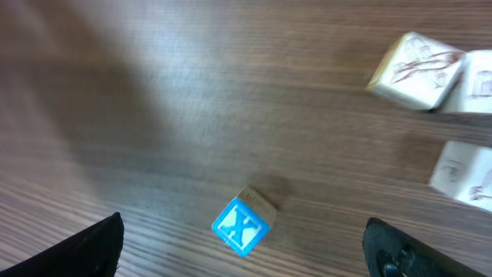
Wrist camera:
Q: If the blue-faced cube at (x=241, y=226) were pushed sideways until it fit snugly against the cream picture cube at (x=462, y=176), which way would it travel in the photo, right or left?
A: Right.
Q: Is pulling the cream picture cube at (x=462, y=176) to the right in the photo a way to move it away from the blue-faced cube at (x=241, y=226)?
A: Yes.
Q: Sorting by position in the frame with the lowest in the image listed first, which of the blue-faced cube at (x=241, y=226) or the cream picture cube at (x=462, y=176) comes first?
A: The blue-faced cube.
